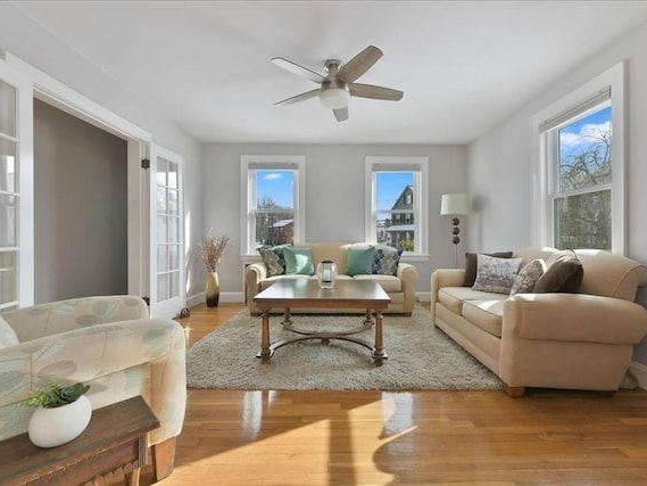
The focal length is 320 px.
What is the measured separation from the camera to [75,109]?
2591 millimetres

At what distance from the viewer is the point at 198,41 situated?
7.74 feet

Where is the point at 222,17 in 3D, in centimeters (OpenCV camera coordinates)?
(-65, -145, 209)

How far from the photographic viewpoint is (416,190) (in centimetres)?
495

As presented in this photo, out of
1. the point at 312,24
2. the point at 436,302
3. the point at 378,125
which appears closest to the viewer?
the point at 312,24

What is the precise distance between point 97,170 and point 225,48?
2485mm

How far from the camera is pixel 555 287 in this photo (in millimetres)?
2065

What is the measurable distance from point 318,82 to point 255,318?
103 inches

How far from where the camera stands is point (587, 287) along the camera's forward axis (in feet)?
6.86

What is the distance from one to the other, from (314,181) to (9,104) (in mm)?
3381

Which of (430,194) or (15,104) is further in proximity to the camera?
(430,194)

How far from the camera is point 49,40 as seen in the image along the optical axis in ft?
7.64

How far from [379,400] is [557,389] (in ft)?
3.93

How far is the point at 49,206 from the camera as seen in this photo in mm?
3533

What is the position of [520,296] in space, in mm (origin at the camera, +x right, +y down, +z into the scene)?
(1200, 325, 1885)

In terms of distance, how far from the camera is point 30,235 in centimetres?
214

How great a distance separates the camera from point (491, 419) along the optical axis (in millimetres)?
1689

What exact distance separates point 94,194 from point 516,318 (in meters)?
4.44

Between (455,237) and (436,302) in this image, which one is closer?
(436,302)

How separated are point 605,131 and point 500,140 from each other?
154cm

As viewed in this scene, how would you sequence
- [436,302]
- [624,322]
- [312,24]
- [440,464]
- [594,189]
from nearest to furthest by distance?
[440,464], [624,322], [312,24], [594,189], [436,302]

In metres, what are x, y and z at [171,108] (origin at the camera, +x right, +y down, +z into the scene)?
(-1.69, -1.50, 3.66)
